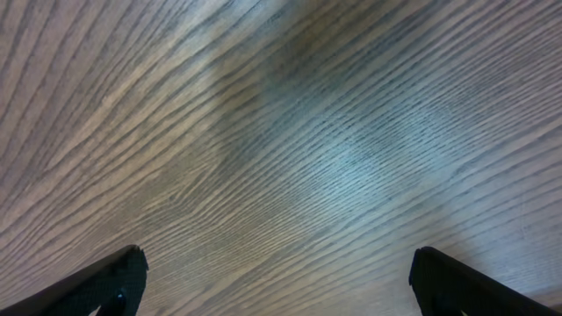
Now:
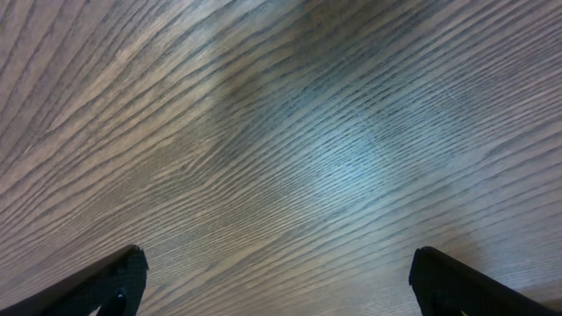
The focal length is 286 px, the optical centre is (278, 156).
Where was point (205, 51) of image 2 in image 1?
[181, 94]
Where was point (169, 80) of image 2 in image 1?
[151, 120]
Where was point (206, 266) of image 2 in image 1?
[202, 288]
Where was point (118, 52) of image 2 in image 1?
[104, 98]
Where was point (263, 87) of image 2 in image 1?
[237, 122]
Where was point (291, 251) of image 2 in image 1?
[282, 271]
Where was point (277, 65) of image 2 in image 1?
[248, 102]
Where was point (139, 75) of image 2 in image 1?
[124, 118]
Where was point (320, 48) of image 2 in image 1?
[285, 86]
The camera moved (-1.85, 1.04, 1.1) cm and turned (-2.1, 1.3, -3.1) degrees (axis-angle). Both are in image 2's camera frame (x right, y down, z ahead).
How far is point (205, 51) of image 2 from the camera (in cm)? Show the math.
In image 1: (181, 94)
Lens distortion: small
Without the rotation = (181, 94) rotated by (2.1, -1.3, 3.1) degrees = (177, 77)
Shift in x = 177 - 205 = -28 px
Pixels from centre = 177 - 278 = -101 px
Depth = (focal length * move right - pixels from centre * move ahead) / shift = (286 * (-1.85) - (-101) * 1.1) / (-28) = (-529.1 - (-111.1)) / (-28) = -418 / (-28) = 14.9 cm
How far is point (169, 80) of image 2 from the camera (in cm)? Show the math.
In image 1: (151, 120)
Lens distortion: small
Without the rotation = (151, 120) rotated by (2.1, -1.3, 3.1) degrees = (145, 102)
Shift in x = 145 - 169 = -24 px
Pixels from centre = 145 - 278 = -133 px
Depth = (focal length * move right - pixels from centre * move ahead) / shift = (286 * (-1.85) - (-133) * 1.1) / (-24) = (-529.1 - (-146.3)) / (-24) = -382.8 / (-24) = 16.0 cm
